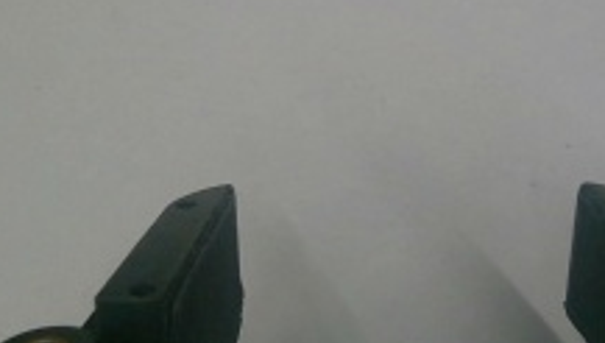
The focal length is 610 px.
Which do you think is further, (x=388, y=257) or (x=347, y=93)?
(x=347, y=93)

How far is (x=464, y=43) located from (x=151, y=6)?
8.6 cm

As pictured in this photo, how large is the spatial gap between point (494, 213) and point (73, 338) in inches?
3.43

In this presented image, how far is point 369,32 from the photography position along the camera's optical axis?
0.16m

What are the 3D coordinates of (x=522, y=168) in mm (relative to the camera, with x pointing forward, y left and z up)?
(129, -48, 1)

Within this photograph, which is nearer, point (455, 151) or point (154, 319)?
point (154, 319)

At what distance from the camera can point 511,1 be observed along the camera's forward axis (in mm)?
157

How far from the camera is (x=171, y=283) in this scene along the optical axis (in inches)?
2.75

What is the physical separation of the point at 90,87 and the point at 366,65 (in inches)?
2.75

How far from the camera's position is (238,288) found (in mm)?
96

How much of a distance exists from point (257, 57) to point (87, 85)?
44 mm

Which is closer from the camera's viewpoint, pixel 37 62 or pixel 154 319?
pixel 154 319

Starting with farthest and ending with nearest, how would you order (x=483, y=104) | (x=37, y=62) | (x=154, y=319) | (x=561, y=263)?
(x=37, y=62)
(x=483, y=104)
(x=561, y=263)
(x=154, y=319)

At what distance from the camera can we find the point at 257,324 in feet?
0.39

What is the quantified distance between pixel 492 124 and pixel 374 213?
0.04m

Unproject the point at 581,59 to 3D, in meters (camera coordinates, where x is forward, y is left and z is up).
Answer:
(0.143, -0.068, 0.027)

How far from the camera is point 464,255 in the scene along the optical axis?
120mm

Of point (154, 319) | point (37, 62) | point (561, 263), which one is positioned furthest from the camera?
point (37, 62)

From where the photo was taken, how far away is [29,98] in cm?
15.9

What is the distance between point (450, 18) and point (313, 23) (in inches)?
1.41

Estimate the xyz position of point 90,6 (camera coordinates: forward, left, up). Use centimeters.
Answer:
(17.5, 5.9, 4.6)

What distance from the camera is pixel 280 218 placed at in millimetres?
130

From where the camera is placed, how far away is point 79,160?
0.15 meters
